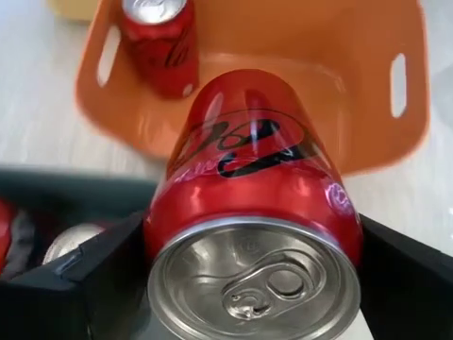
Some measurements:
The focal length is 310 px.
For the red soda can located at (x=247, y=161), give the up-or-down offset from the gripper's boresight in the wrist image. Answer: Estimate: 3.0 centimetres up.
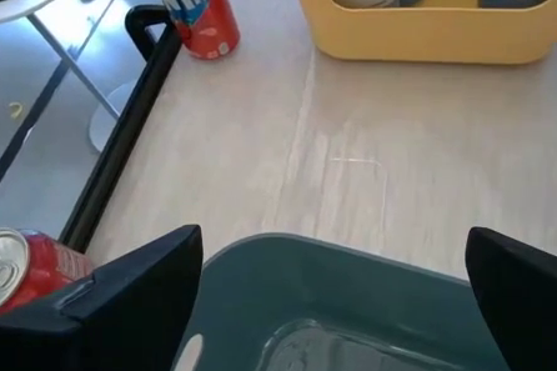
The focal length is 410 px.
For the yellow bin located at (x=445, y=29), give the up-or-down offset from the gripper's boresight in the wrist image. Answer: Estimate: 5.6 centimetres up.
